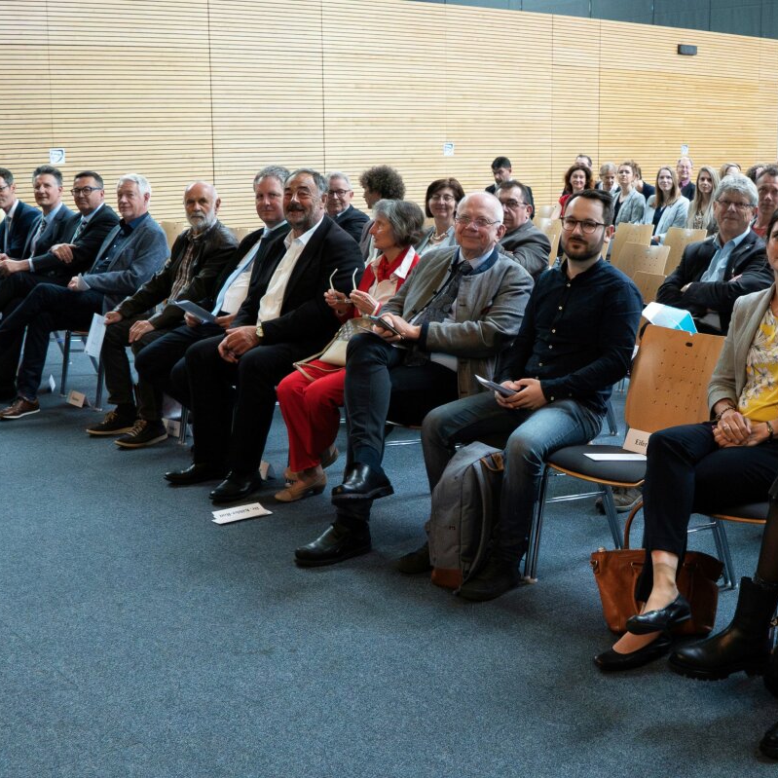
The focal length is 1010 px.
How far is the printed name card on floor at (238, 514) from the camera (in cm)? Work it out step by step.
Opposite edges: (212, 520), (267, 509)
Real size ≈ 22.7 cm
Size in the image = sqrt((267 - 212)^2 + (520 - 509)^2) = 56 px
Distance = focal length * real size / size in the image = 1010 * 22.7 / 56 = 409.4 cm
